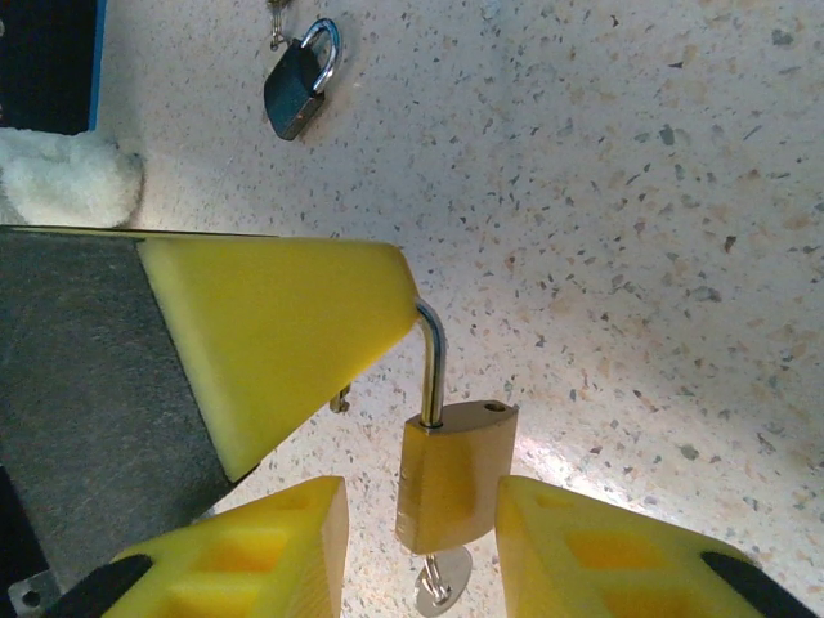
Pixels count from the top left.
### With y pointing up, when moving the mouse from the small dark teal padlock located at (303,80) to the brass padlock located at (451,477), is the vertical offset negative or positive? Format: JSON
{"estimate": "negative"}

### If the brass padlock located at (451,477) were perfectly sharp in this shot, would any blur on the small dark teal padlock located at (303,80) come from it being in front of the focus or behind the focus? Format: JSON
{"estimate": "behind the focus"}

### Which word, left or right, makes 'the small dark teal padlock located at (303,80) is not to the ___ of the gripper' false from the camera's view? Format: JSON
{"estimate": "left"}

### Which of the two gets the larger horizontal pixel coordinate, the brass padlock located at (451,477) or the small dark teal padlock located at (303,80)? Format: JSON
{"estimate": "the brass padlock"}

